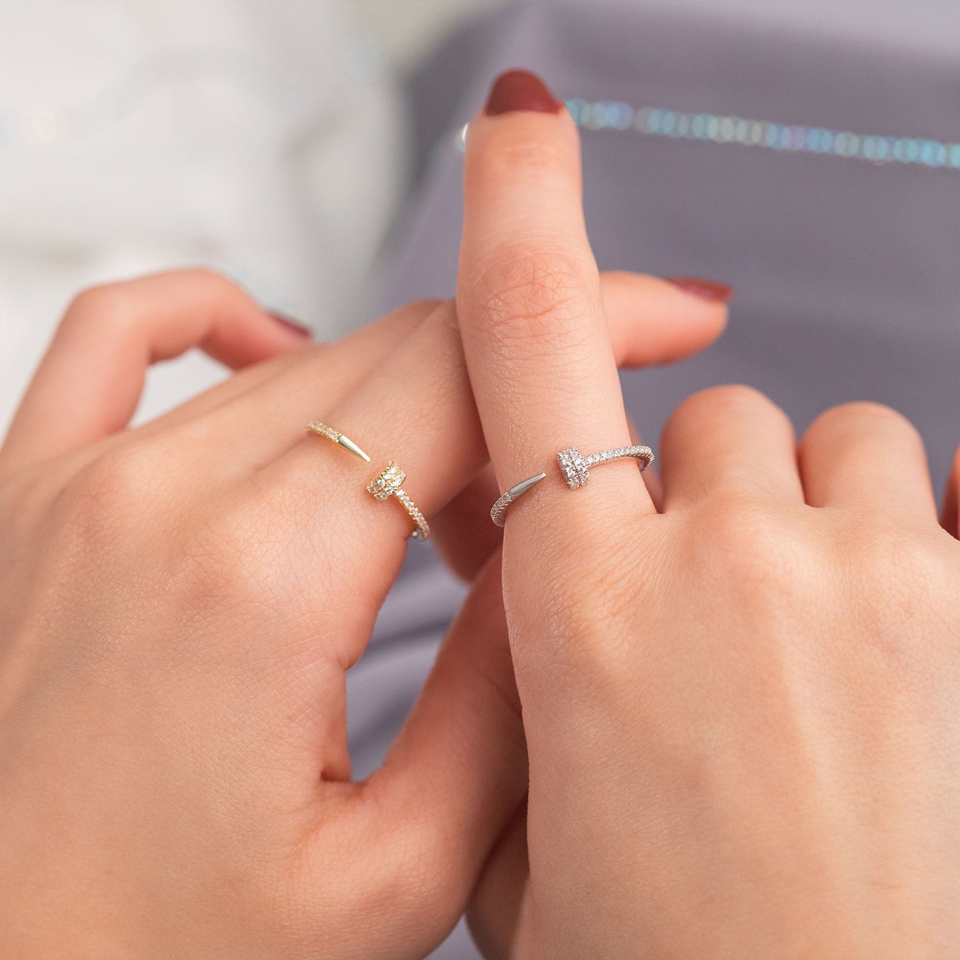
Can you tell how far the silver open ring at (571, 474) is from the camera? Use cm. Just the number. 16.0
